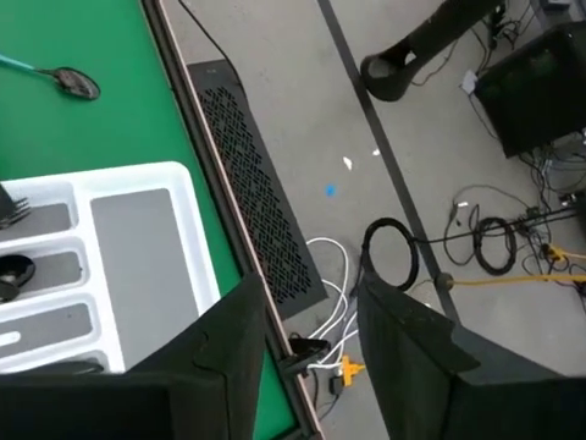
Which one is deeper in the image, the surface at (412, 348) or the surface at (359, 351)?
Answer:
I'd go with the surface at (359, 351).
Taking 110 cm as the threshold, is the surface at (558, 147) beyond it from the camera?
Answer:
Yes.
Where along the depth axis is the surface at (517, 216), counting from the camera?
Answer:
Close to 217 cm.
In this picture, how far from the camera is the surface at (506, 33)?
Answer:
Maybe 249 cm.
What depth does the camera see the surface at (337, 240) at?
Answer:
It's about 163 cm away.
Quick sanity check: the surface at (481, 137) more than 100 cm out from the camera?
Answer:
Yes.
